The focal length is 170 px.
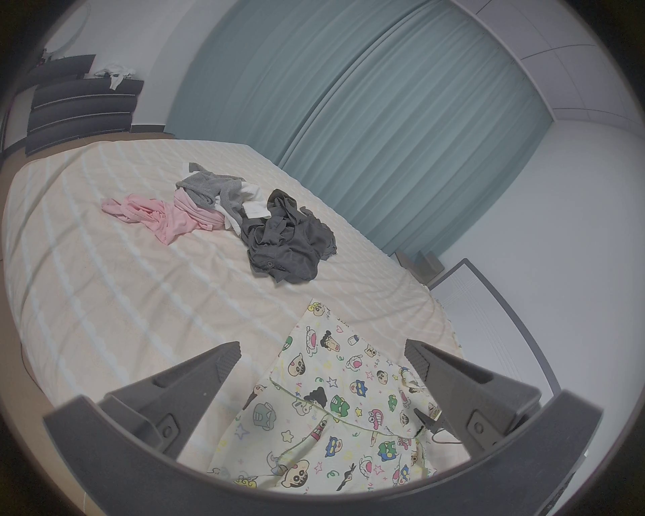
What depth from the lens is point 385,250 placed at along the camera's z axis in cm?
169.1

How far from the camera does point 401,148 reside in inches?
46.79

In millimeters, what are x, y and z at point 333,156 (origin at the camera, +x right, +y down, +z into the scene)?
(97, -841, 1313)

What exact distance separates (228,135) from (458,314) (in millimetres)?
2436

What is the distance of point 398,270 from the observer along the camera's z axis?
3.902ft

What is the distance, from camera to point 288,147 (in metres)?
1.326

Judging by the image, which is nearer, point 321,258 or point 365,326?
point 365,326

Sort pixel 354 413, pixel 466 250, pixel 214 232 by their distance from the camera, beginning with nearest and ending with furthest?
pixel 354 413, pixel 214 232, pixel 466 250

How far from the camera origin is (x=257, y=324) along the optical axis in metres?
0.329

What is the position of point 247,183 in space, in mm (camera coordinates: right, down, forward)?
(-194, -193, 413)

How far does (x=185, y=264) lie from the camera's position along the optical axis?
30.7 cm

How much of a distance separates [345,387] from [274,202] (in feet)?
2.111

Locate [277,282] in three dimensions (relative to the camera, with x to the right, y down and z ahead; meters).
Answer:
(-0.105, 0.058, 0.409)

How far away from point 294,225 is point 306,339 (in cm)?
35.3

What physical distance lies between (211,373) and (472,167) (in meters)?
1.929

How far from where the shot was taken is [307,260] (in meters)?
0.533

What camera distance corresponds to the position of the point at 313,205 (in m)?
1.061

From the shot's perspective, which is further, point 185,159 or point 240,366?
point 185,159

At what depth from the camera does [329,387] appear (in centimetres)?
31.0

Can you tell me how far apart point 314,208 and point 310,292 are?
0.666 meters

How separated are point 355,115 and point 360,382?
5.323ft

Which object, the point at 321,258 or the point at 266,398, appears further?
the point at 321,258

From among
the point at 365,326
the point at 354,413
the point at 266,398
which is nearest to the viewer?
the point at 266,398
